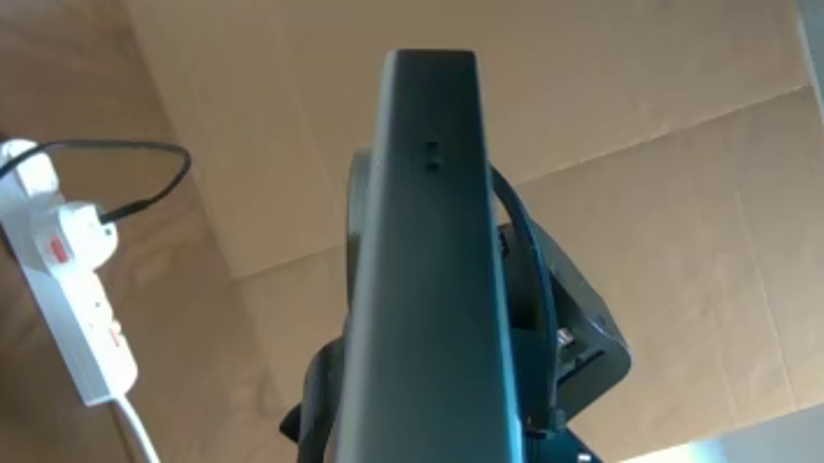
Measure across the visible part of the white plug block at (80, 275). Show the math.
Actual size: about 18.8 cm
Opposite edges: (26, 160), (132, 386)
Size in the image = sqrt((132 - 26)^2 + (386 - 160)^2) = 250 px
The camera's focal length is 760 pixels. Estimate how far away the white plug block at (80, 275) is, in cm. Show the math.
Distance = focal length * actual size / size in the image = 760 * 18.8 / 250 = 57.2 cm
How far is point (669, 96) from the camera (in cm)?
91.8
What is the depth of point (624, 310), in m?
0.979
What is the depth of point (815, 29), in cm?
298.1
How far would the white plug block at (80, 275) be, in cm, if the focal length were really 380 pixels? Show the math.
Distance = focal length * actual size / size in the image = 380 * 18.8 / 250 = 28.6 cm
